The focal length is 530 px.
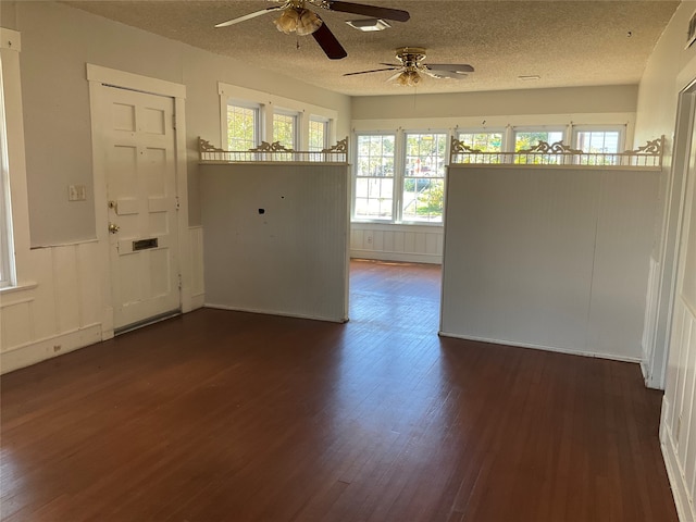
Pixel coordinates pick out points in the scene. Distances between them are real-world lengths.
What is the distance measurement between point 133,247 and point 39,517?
9.75 feet

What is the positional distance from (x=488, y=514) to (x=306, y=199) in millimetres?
3613

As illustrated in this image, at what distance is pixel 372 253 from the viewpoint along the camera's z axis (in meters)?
9.14

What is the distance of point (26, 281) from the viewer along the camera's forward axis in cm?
388

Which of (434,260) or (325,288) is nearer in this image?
(325,288)

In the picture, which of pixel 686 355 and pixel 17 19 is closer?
pixel 686 355

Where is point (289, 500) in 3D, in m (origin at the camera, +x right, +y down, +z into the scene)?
(-0.26, 1.08, 2.38)

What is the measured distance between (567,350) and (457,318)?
3.14ft

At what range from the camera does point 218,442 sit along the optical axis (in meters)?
2.89

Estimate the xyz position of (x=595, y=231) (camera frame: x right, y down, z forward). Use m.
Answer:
(2.01, -0.24, 4.27)

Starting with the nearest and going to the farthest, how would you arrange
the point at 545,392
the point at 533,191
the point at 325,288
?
the point at 545,392, the point at 533,191, the point at 325,288

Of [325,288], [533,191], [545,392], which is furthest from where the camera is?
[325,288]

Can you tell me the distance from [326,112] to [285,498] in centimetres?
668

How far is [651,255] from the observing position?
4102mm

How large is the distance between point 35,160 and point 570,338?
14.6 ft

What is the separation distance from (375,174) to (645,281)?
5.55 metres

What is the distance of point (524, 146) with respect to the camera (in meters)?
8.22

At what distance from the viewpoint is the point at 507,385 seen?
12.3 ft

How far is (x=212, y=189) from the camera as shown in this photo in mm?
5629

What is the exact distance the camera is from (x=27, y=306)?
3912 mm

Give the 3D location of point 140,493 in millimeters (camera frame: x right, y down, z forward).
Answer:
(-952, 1067, 2418)

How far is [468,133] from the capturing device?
8406mm
